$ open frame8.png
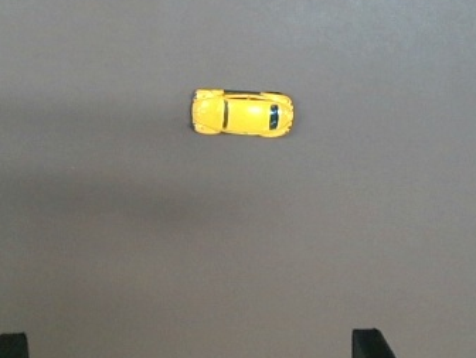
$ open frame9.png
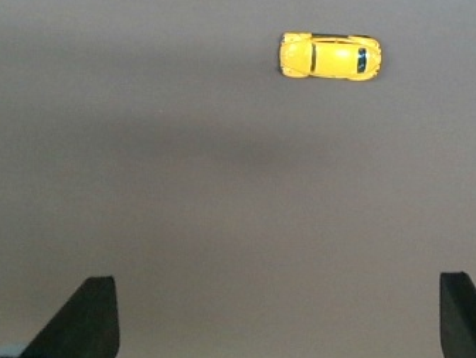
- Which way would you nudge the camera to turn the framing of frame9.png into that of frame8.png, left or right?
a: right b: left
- a: right
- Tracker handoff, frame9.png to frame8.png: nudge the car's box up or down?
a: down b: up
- a: down
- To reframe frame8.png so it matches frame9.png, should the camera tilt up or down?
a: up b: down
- b: down
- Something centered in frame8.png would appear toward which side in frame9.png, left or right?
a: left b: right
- b: right
